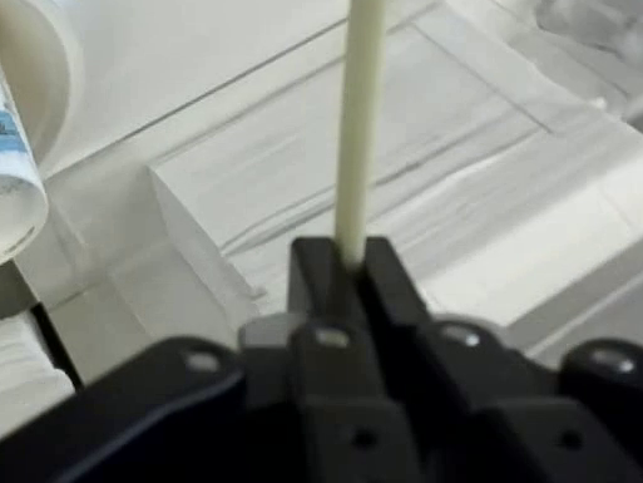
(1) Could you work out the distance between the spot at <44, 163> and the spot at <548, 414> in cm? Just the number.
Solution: 39.2
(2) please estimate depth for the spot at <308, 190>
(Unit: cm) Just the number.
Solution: 56.6
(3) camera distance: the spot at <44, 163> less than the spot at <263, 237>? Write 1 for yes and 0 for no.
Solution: 1
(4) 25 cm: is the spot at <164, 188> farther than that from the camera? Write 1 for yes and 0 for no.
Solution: 1
